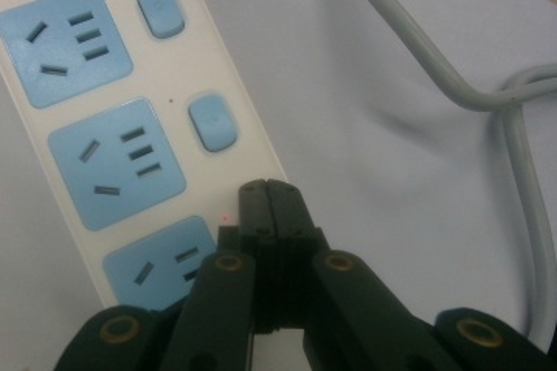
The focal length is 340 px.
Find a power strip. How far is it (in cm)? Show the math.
Location: (117, 146)
Edge pixels: (41, 167), (238, 78)
Apparent span = sqrt((238 - 41)**2 + (167 - 78)**2) = 216 px
Actual span ~ 6.9 cm
Depth = focal length * actual span / apparent span = 340 * 6.9 / 216 = 10.9 cm
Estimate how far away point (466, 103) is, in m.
0.122
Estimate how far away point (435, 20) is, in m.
0.158
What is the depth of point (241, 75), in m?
0.144
